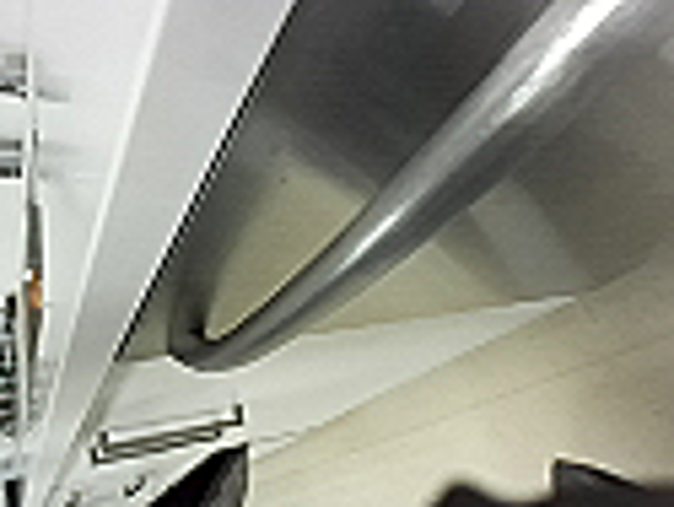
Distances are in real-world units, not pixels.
How far is point 132,159 located from point 541,401? Answer in a sentence. The distance from point 132,159 to point 541,401 is 973 millimetres.
For the log: distance between point 401,40 and point 466,169? Answer in a sentence. Between point 401,40 and point 466,169, the distance is 55 millimetres.
Of point 401,40 and point 541,401, which lies nearer to the camera? Answer in a sentence. Comparing point 401,40 and point 541,401, the smaller distance from the camera belongs to point 401,40.
Which is at a greater distance from the camera, point 558,40 or point 132,159? Answer in a sentence. Comparing how far point 558,40 and point 132,159 are from the camera, the farther is point 132,159.
Which one's further back, point 514,105 or point 407,186? Answer in a sentence. Given point 514,105 and point 407,186, the farther one from the lens is point 407,186.
What's the camera depth reading for point 466,169? Answer in a sentence. The range from the camera to point 466,169 is 154 millimetres.
